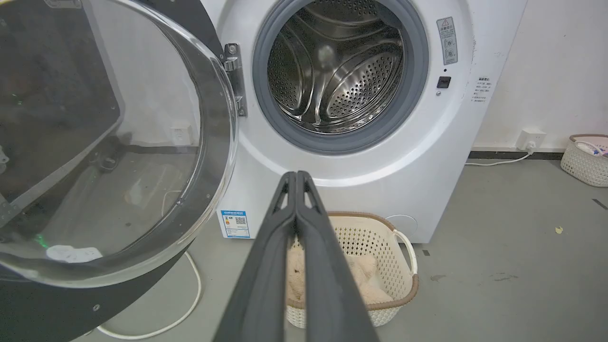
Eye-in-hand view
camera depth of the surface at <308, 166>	55.7cm
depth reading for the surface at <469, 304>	55.2cm
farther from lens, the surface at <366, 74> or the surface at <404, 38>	The surface at <366, 74>
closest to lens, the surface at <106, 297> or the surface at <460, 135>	The surface at <106, 297>
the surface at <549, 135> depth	103.9cm
